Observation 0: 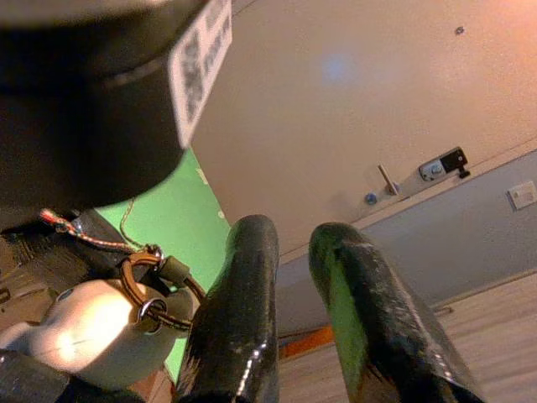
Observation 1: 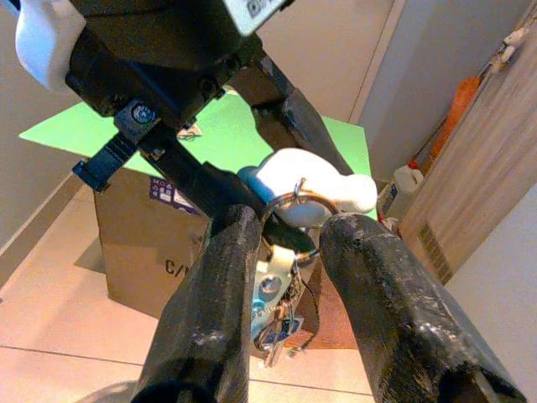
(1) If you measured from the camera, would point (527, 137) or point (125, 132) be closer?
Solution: point (125, 132)
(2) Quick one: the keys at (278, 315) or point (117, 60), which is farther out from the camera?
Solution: keys at (278, 315)
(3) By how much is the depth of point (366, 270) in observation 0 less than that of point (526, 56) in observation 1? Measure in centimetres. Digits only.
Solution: 77.7
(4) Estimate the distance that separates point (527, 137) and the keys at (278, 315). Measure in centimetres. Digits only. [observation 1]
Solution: 92.9
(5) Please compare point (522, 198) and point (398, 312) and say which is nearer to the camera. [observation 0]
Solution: point (398, 312)
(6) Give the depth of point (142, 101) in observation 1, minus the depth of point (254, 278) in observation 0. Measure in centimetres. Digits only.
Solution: 4.4
